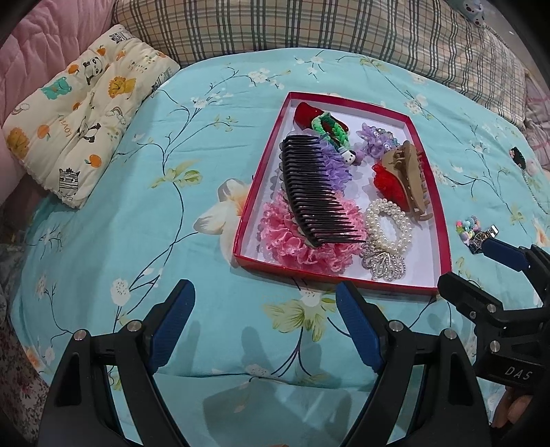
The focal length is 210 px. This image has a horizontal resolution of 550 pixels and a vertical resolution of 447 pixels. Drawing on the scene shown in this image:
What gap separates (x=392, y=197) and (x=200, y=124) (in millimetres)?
297

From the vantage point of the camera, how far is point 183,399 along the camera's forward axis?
0.412 ft

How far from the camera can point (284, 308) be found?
0.547 ft

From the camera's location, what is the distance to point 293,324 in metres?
0.158

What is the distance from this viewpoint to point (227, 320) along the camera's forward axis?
165 millimetres

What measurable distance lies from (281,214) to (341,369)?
0.466 feet

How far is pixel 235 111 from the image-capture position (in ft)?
1.024

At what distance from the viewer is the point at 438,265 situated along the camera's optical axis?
0.550ft

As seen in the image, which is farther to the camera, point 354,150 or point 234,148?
point 234,148

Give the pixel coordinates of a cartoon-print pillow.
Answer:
[83,113]

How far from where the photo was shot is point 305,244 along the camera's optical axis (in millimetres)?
149

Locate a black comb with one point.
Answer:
[316, 193]

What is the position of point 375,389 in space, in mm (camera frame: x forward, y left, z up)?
(44, -34, -50)

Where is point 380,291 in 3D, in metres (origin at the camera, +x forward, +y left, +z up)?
(0.165, -0.104, -0.058)

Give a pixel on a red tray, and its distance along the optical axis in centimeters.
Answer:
[326,277], 16.1 centimeters

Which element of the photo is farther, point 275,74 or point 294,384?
point 275,74

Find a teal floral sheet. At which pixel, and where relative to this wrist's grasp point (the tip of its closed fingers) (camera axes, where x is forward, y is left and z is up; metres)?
(155,206), offset (0.104, 0.134, 0.059)

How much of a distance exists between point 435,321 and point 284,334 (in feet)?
0.494

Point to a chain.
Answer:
(517,156)

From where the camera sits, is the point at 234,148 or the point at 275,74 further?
the point at 275,74

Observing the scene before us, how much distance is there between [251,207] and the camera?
8.05 inches

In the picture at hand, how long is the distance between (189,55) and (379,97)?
0.461 meters
